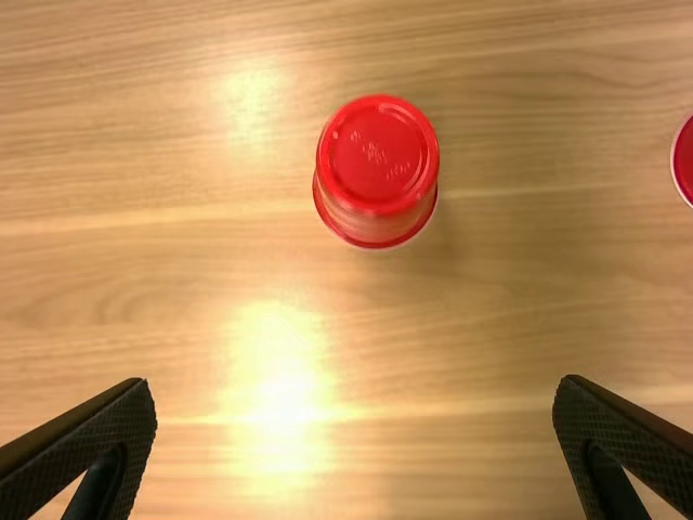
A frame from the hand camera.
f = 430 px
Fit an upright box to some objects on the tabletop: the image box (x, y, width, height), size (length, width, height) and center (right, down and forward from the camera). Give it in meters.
- red plastic cup: [313, 95, 127, 153], [0.076, 0.063, 0.112], [0.017, -0.046, 0.270] m

